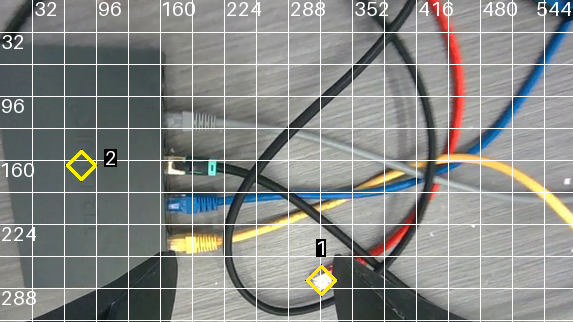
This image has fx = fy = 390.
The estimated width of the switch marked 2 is 100 millimetres.
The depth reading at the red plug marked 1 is 303 millimetres.
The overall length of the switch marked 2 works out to 158 millimetres.
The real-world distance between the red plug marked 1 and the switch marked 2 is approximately 190 millimetres.
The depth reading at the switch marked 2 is 249 millimetres.
